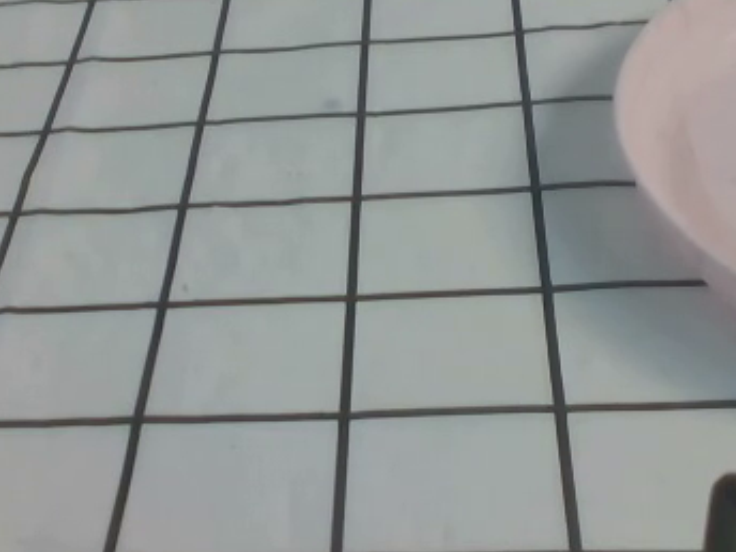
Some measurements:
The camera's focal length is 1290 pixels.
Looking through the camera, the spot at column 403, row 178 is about 36.0 cm away.
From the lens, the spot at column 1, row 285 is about 34.3 cm away.
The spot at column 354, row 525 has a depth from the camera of 27.2 cm.
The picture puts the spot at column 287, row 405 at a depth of 29.9 cm.
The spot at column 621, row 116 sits 33.4 cm from the camera.
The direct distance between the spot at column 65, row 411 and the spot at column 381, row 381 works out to 7.6 cm.
